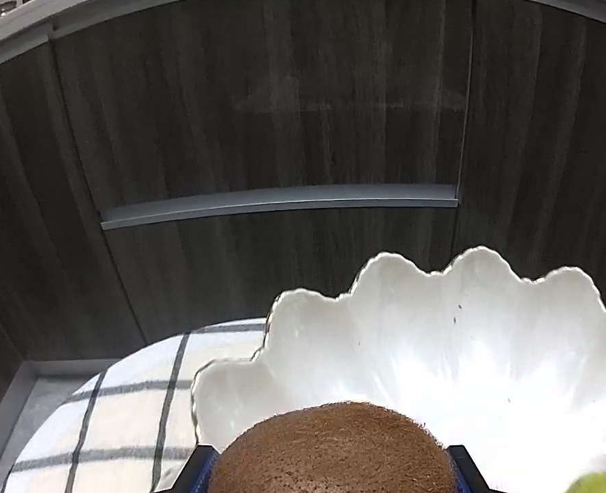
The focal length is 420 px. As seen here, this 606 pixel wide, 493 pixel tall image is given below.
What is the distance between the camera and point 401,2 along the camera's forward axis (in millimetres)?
485

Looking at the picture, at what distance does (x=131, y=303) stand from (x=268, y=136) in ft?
1.37

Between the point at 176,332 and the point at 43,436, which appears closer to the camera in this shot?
the point at 43,436

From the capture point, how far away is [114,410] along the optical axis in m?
0.25

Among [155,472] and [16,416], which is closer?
[155,472]

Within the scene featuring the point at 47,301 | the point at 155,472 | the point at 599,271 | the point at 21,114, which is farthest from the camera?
the point at 47,301

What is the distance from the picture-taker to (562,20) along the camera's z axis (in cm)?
46.0

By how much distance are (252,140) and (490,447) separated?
1.696ft

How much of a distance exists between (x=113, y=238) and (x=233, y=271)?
22.3 centimetres

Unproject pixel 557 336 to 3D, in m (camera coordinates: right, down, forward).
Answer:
(0.156, 0.048, 0.219)

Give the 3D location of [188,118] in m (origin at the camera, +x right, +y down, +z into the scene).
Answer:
(-0.166, -0.193, 0.583)

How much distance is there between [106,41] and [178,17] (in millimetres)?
112

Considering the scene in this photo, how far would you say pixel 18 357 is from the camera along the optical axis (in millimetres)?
851

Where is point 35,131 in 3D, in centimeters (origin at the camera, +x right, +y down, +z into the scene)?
(-43.4, -21.4, 57.5)

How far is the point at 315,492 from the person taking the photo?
0.07 meters

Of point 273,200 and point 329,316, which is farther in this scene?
point 273,200

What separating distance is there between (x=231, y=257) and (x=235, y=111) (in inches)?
9.75

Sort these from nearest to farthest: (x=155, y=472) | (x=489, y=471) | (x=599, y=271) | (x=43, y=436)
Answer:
(x=489, y=471) → (x=155, y=472) → (x=43, y=436) → (x=599, y=271)

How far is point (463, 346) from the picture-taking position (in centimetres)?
24.0

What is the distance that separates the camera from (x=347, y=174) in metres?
0.63

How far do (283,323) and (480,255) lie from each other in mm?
128

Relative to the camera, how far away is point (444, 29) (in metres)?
0.50

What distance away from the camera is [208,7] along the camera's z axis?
0.50 metres
